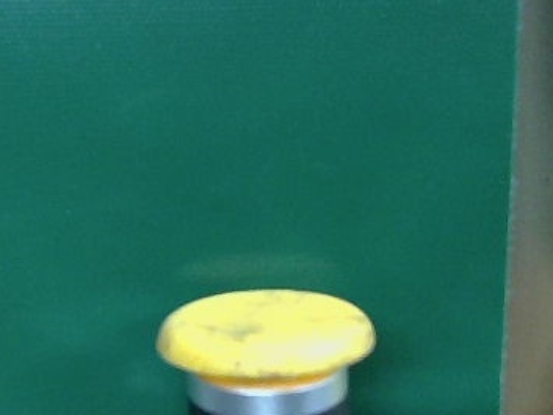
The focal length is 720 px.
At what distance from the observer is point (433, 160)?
0.489 feet

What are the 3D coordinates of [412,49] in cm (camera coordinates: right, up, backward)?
(2.7, 3.1, -14.6)

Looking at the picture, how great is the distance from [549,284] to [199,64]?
0.142 meters

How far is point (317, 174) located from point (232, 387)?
4.7 centimetres

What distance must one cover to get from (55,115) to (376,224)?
0.223ft

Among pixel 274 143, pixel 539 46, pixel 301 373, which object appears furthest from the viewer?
pixel 539 46

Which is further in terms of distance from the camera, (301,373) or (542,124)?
(542,124)

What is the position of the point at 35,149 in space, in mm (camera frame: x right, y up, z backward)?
(-48, 12, -141)

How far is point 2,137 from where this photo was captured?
140 millimetres

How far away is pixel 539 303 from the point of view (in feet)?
0.755

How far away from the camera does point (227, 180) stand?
145 millimetres

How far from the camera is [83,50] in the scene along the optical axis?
140 millimetres

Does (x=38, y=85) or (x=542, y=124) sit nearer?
(x=38, y=85)

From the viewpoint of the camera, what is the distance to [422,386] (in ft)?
0.506

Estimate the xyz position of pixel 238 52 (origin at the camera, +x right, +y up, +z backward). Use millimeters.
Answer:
(-7, 30, -143)

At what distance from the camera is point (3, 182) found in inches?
5.54

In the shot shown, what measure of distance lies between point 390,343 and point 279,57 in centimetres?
6.3

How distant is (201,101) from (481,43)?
0.056 m

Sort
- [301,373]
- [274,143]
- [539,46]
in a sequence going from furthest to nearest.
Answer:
[539,46]
[274,143]
[301,373]

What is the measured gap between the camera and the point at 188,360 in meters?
0.127

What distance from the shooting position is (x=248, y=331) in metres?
0.130

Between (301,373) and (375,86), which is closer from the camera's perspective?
(301,373)

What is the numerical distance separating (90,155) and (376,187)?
2.28 inches
